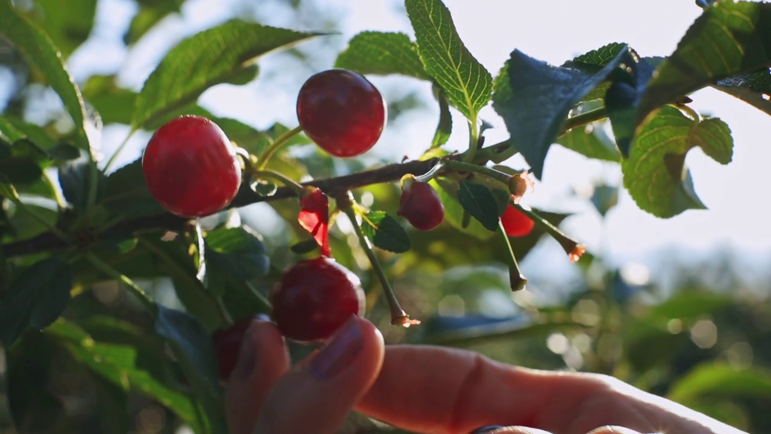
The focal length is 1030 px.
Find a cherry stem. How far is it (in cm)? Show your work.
Pixel: (373, 260)
Opposite edges: (341, 194), (404, 324)
Size in the image = sqrt((404 - 341)**2 + (324 - 194)**2) = 144 px
True size ~ 2.7 cm
Distance from the camera = focal length * true size / size in the image = 1030 * 2.7 / 144 = 19.3 cm
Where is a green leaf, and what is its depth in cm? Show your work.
Pixel: (206, 65)
Opposite edges: (134, 111), (316, 32)
Size in the image = sqrt((316 - 134)**2 + (111 - 32)**2) = 198 px
True size ~ 4.5 cm
Distance from the camera = focal length * true size / size in the image = 1030 * 4.5 / 198 = 23.4 cm
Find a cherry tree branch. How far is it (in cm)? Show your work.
Pixel: (241, 201)
Opposite edges: (5, 251), (491, 147)
Size in the image = sqrt((491 - 5)**2 + (251 - 147)**2) = 497 px
True size ~ 9.8 cm
Distance from the camera = focal length * true size / size in the image = 1030 * 9.8 / 497 = 20.3 cm
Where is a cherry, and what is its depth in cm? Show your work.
Pixel: (191, 167)
Opposite edges: (165, 123), (216, 211)
Size in the image = sqrt((216 - 165)**2 + (211 - 123)**2) = 102 px
True size ~ 1.8 cm
Distance from the camera = focal length * true size / size in the image = 1030 * 1.8 / 102 = 18.2 cm
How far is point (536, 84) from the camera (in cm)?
16.1
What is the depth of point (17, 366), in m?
0.242
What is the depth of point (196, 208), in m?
0.184
